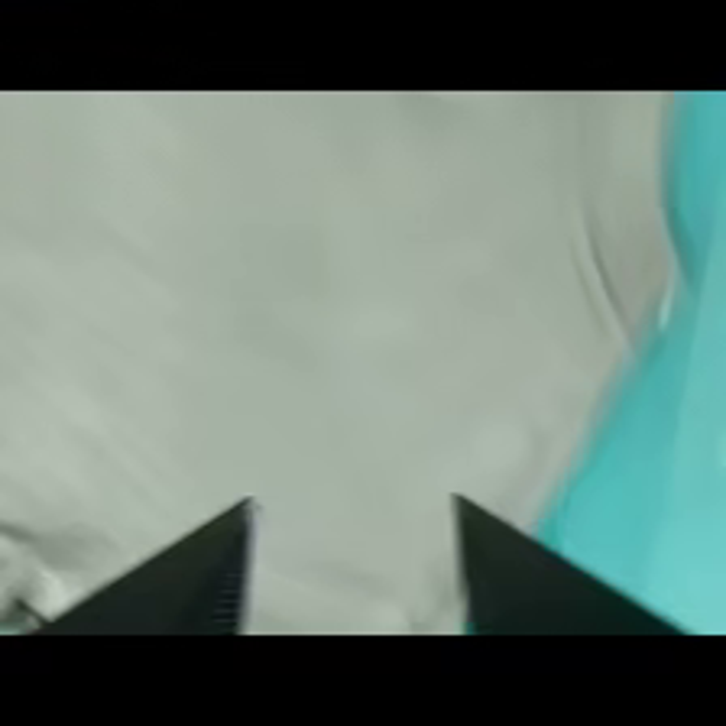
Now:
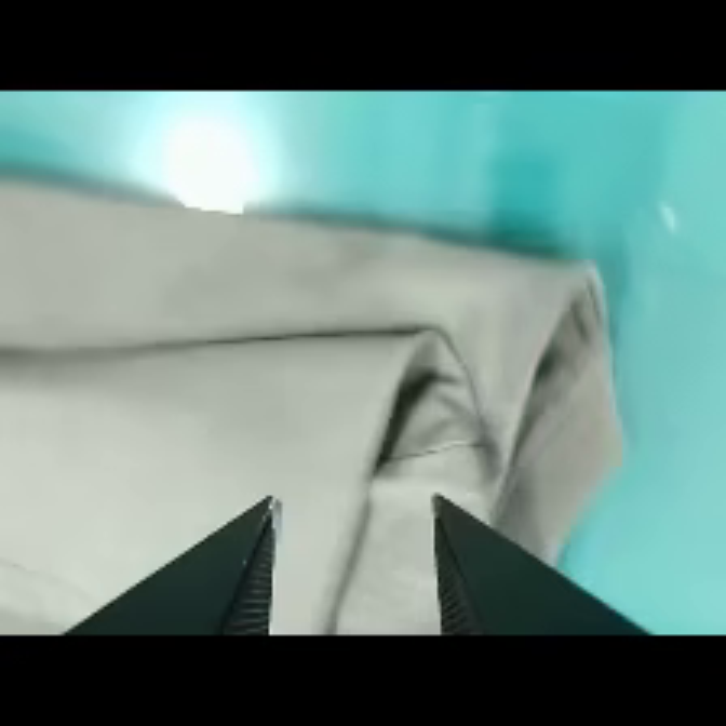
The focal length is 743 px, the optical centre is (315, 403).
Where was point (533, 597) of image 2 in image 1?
on the gripper
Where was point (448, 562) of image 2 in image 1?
on the gripper
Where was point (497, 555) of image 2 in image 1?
on the gripper
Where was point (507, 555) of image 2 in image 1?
on the gripper
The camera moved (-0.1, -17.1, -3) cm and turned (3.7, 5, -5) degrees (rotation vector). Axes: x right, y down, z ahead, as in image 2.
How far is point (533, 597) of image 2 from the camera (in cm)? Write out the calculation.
Same point in image 1: it moves with the camera, so can't triangulate
Depth ≈ 11.8 cm
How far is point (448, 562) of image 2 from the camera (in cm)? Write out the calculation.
Same point in image 1: it moves with the camera, so can't triangulate
Depth ≈ 15.5 cm
